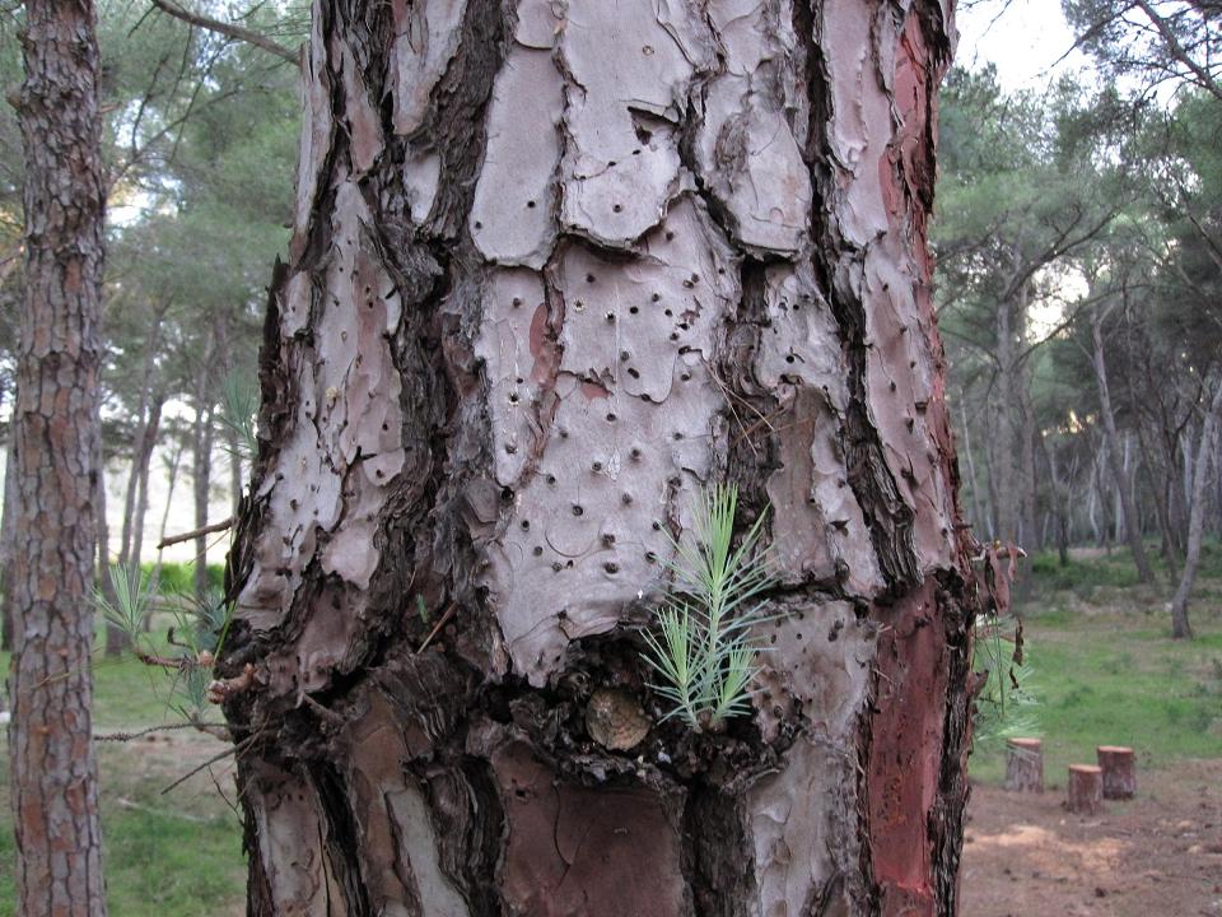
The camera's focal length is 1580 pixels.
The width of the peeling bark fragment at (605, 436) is 12.8 centimeters.
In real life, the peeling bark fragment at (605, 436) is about 29.0 centimeters long.
